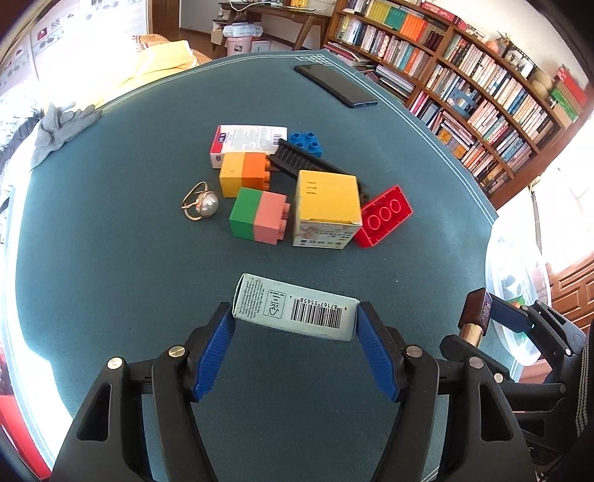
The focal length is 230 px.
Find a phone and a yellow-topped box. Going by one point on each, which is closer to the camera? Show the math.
Phone: at (325, 76), depth: about 33.6 cm
Yellow-topped box: at (326, 198), depth: about 15.8 cm
Comparison: 15.8 < 33.6
Closer to the camera: yellow-topped box
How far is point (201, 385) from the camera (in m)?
0.064
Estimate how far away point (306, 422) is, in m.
0.137
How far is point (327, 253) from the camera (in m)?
0.197
